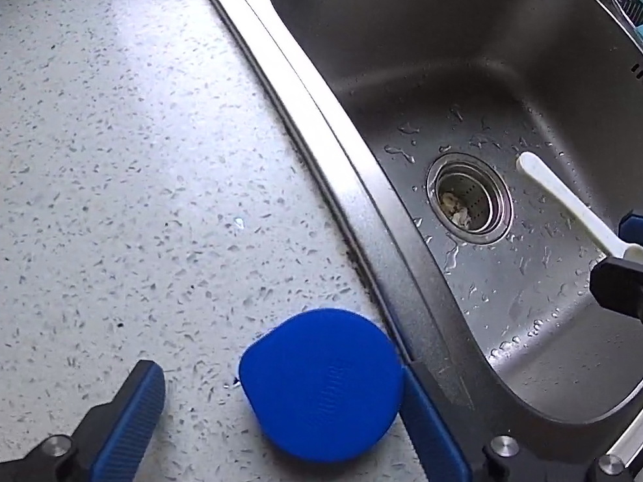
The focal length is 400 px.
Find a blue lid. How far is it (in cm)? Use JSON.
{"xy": [320, 379], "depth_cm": 10.2}
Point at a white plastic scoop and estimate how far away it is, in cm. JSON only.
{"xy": [530, 162], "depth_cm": 11.5}
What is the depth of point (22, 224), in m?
0.13
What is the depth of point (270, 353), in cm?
10.5
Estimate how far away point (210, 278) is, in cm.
13.0
